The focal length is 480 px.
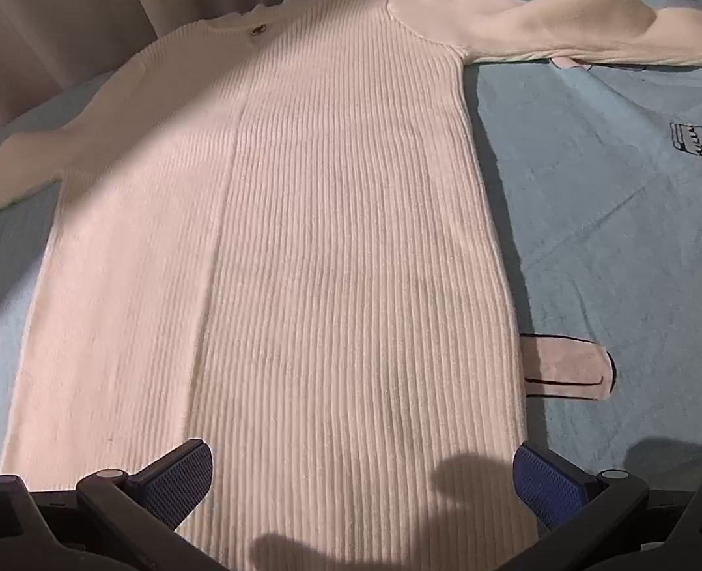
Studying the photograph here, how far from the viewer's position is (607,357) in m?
0.220

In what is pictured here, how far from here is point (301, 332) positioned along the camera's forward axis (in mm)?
256

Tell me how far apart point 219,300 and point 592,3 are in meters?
0.370

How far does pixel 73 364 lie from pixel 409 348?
21.0 cm

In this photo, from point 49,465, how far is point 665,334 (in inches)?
14.01

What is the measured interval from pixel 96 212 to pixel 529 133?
0.334m

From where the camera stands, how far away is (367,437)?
0.716 ft

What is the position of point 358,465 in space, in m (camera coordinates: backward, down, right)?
(-0.211, 0.082, 0.003)

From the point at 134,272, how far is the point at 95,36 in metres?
0.474

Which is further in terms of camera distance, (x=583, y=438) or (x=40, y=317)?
(x=40, y=317)

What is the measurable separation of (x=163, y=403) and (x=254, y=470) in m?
0.068

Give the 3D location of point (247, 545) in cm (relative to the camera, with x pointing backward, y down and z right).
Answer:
(-19.5, 11.7, -4.8)

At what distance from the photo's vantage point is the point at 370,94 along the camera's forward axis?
36.0 centimetres

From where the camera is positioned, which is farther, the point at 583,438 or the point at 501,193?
the point at 501,193

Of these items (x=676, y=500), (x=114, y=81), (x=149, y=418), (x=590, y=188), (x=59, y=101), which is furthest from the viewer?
(x=59, y=101)

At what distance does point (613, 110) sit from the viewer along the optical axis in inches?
11.87

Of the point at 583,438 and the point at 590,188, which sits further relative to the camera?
the point at 590,188

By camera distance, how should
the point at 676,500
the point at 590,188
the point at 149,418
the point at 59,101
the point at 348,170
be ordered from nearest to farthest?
the point at 676,500 → the point at 149,418 → the point at 590,188 → the point at 348,170 → the point at 59,101

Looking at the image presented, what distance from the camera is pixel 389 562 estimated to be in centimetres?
18.3

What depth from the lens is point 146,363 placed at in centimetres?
26.1

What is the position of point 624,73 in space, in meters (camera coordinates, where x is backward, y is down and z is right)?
(-0.323, -0.178, 0.220)

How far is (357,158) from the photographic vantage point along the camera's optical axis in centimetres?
31.9

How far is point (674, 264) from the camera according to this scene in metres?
0.235
